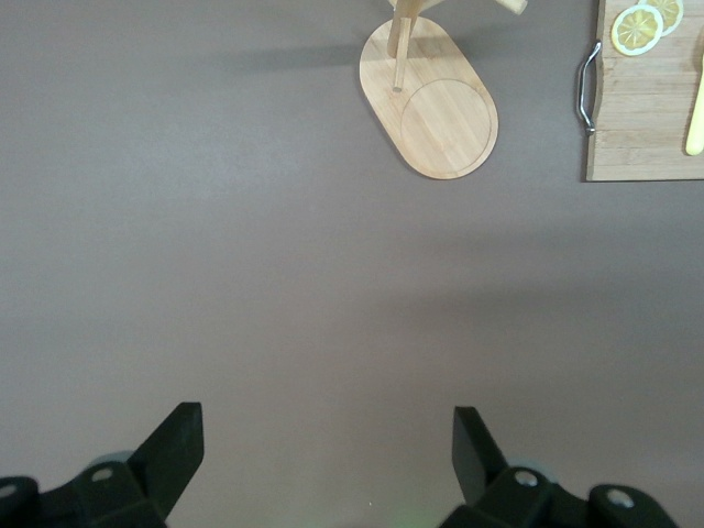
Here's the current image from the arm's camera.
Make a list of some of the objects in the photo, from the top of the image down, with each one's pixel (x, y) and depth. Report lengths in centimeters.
1. lemon slice: [638, 28]; 53.4 cm
2. wooden cutting board: [644, 105]; 55.4 cm
3. wooden cutting board: [442, 121]; 56.4 cm

